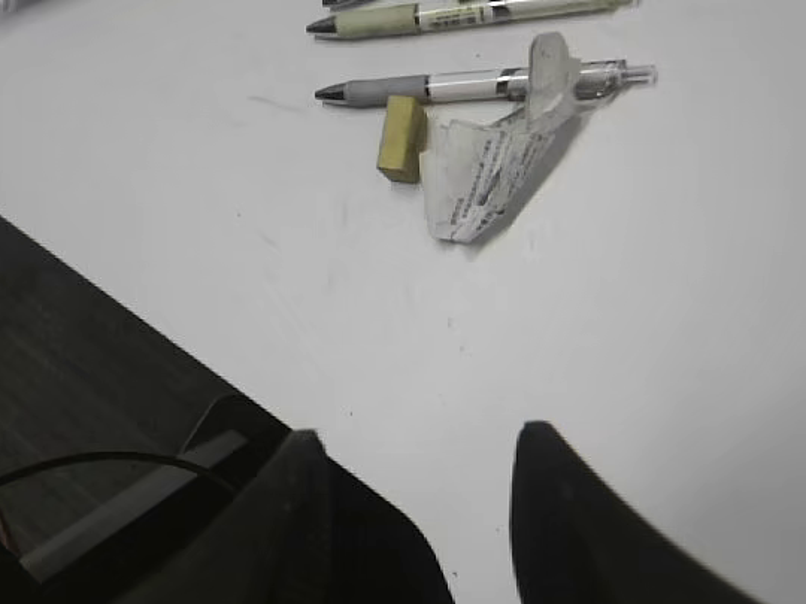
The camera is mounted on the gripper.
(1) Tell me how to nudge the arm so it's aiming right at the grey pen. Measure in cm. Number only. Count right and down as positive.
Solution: +1.9, -3.9
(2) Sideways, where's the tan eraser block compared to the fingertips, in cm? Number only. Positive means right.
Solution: -0.4
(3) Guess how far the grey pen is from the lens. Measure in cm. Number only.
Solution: 31.2
